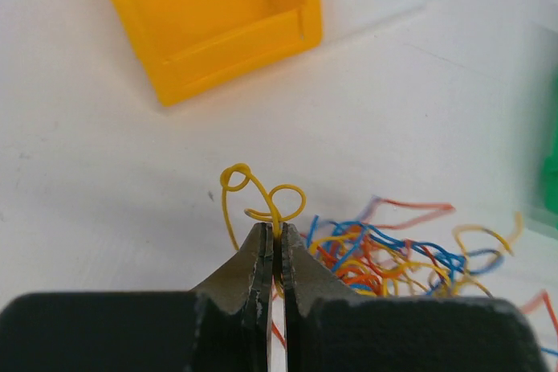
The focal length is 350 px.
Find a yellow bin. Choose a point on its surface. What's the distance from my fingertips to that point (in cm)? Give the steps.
Where the fingertips would meet: pixel (279, 232), depth ≈ 14.9 cm
Yellow bin: pixel (186, 36), depth ≈ 25.7 cm
Forward = object depth − fingertip depth = 25.7 − 14.9 = 10.8 cm
Right of the fingertips ≈ -7.0 cm
Down from the fingertips ≈ -13.1 cm
Distance = √(forward² + right² + down²) = √(10.8² + (-7.0)² + (-13.1)²) = 18.4 cm
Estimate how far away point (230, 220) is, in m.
0.239
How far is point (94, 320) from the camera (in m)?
0.032
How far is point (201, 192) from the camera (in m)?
0.240
